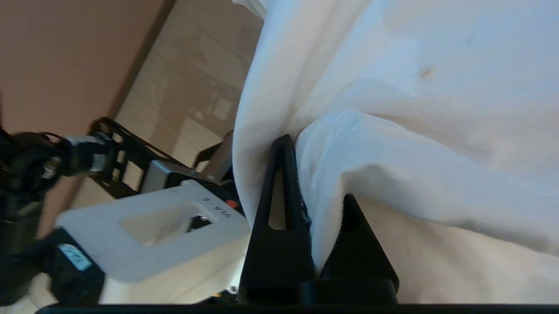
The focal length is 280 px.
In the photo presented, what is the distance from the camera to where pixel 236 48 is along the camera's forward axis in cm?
107.3

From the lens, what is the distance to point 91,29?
100.5 cm

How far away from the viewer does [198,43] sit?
1147mm

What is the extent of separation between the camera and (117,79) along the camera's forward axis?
1.191 metres

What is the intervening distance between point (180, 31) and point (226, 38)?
249mm

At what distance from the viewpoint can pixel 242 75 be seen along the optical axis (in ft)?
3.491

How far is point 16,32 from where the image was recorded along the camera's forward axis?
2.829 feet

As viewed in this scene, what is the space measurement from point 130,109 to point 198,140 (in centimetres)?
42.9

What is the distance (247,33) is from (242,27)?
0.036 meters

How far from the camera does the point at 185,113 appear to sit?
3.817ft

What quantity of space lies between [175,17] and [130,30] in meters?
0.196

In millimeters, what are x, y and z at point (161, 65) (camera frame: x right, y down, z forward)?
(-524, -403, 1225)

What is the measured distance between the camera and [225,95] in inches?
42.81

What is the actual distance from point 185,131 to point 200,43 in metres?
0.365

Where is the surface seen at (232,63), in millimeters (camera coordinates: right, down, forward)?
(-189, -361, 1079)

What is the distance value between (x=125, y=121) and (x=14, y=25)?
1.708ft

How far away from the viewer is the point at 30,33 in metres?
0.886

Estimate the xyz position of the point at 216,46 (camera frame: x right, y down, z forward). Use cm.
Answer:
(-25.8, -44.2, 111.3)
